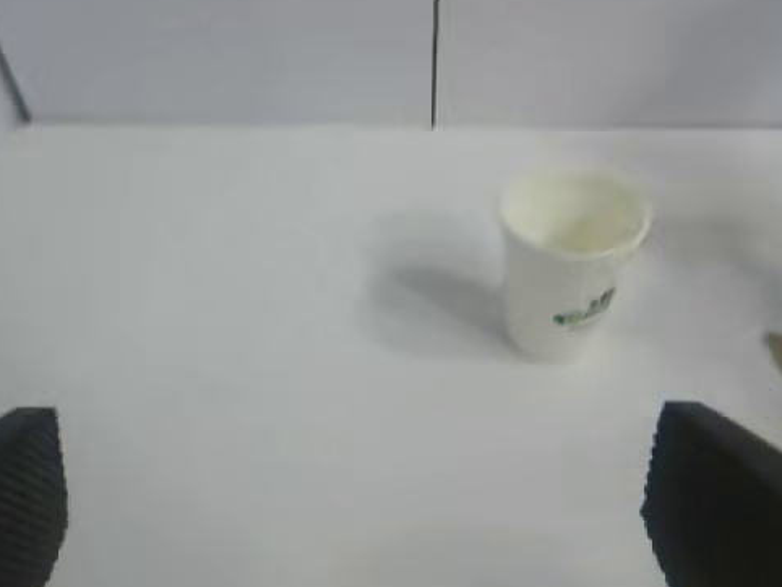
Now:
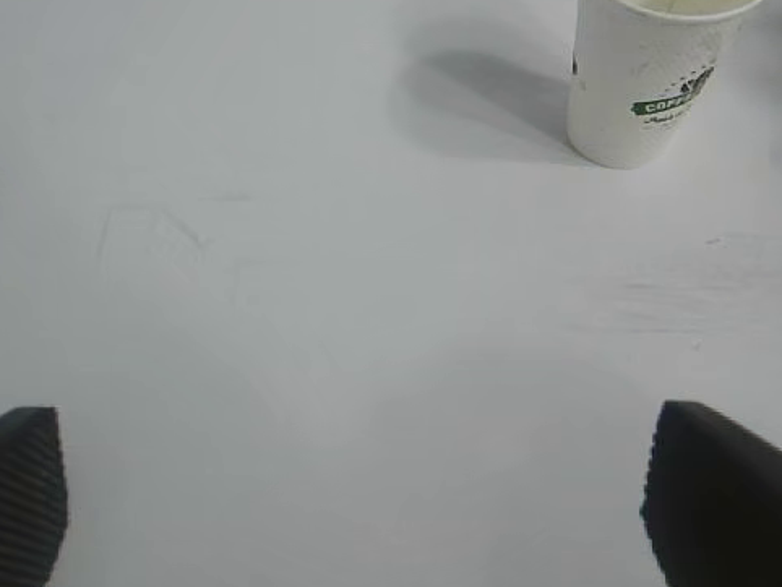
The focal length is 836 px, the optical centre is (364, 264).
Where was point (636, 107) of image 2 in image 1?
[557, 319]
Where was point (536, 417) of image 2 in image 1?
[484, 585]
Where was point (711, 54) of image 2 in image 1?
[610, 278]
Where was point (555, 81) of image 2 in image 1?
[496, 292]
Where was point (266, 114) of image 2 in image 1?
[256, 323]
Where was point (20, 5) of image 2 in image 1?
[51, 235]
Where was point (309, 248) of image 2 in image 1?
[291, 439]
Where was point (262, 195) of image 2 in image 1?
[251, 393]
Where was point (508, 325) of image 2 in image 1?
[460, 503]
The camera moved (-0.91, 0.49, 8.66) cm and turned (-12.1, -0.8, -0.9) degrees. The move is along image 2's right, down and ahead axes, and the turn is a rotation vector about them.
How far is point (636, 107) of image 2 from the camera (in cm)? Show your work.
In image 1: (557, 319)
Lens distortion: small
Corrected for the turn = (557, 319) rotated by (12.1, 0.8, 0.9) degrees = (571, 145)
Disparity in x = 571 - 636 = -65 px
Pixels from centre = 571 - 364 = 207 px
Depth = (focal length × move right - pixels from centre × move ahead) / disparity = (836 × (-0.91) - 207 × 8.66) / (-65) = (-760.76 - 1792.62) / (-65) = -2553.38 / (-65) = 39.3 cm
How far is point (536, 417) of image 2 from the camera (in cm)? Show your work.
In image 1: (484, 585)
Lens distortion: small
Corrected for the turn = (484, 585) rotated by (12.1, 0.8, 0.9) degrees = (486, 397)
Disparity in x = 486 - 536 = -50 px
Pixels from centre = 486 - 364 = 122 px
Depth = (focal length × move right - pixels from centre × move ahead) / disparity = (836 × (-0.91) - 122 × 8.66) / (-50) = (-760.76 - 1056.52) / (-50) = -1817.28 / (-50) = 36.3 cm
